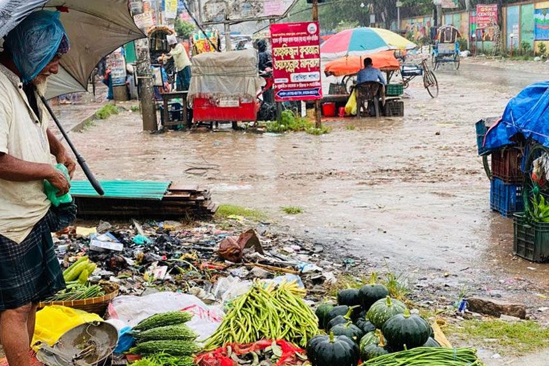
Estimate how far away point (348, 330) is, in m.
4.469
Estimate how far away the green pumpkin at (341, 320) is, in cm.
470.3
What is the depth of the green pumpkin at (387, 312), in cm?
446.1
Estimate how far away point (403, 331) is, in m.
4.160
